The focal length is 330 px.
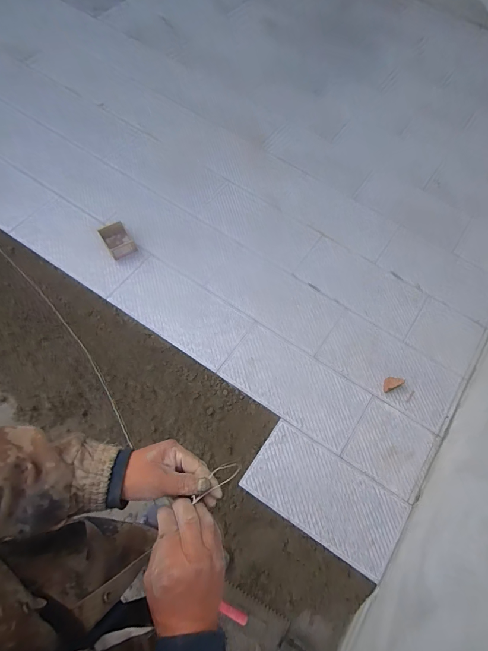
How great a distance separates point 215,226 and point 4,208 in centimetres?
112.1

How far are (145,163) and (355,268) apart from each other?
4.705 ft

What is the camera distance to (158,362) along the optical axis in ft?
4.890

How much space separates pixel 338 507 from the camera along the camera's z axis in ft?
3.952

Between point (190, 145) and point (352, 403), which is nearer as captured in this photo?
point (352, 403)

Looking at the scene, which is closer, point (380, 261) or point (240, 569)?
point (240, 569)

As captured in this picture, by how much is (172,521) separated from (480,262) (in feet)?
6.480

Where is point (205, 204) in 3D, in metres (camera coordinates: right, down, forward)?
(-0.202, -0.664, 1.955)

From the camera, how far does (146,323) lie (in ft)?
5.135

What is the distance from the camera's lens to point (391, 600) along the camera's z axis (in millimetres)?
989

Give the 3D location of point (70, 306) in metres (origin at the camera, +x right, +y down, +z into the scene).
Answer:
(-0.793, -0.078, 1.626)

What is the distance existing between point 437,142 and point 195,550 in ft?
8.252

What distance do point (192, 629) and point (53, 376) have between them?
143.6cm

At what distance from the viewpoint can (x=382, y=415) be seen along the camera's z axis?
1365mm

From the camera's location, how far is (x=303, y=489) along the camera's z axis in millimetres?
1244

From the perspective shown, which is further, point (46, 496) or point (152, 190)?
point (152, 190)

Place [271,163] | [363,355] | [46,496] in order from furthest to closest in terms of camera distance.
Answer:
[271,163], [363,355], [46,496]

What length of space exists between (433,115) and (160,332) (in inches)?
84.06

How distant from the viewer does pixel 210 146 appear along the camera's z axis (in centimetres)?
217.5

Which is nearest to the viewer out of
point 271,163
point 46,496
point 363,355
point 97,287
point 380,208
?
point 46,496

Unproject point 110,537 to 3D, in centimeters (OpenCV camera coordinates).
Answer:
(-21.5, 34.6, 53.1)

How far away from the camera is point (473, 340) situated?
150.9 centimetres

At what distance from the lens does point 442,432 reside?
4.353 ft
